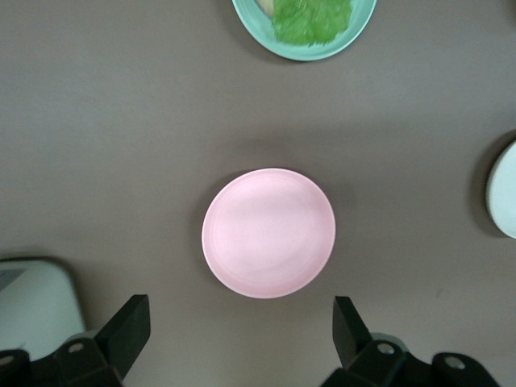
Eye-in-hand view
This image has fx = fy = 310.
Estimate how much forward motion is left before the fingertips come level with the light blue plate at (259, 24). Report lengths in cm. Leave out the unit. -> 26.5
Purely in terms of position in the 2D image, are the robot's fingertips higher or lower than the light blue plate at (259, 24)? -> lower
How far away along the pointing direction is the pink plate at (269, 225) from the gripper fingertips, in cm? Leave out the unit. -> 31.5
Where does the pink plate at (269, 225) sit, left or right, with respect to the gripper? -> right
